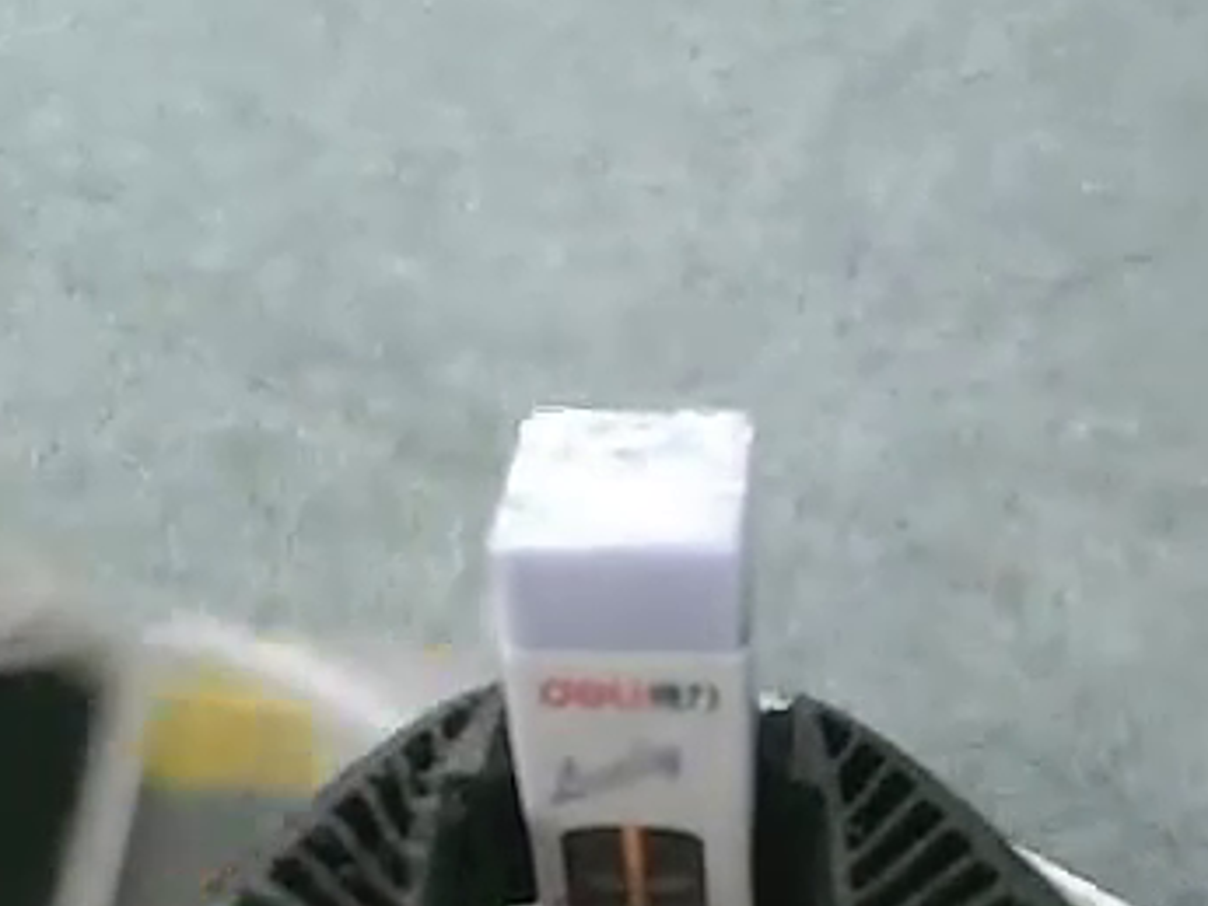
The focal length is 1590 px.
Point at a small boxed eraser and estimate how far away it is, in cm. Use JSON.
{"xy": [614, 547], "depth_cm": 11.4}
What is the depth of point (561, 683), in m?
0.121
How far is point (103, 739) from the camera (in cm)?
21.2
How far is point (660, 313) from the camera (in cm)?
44.2
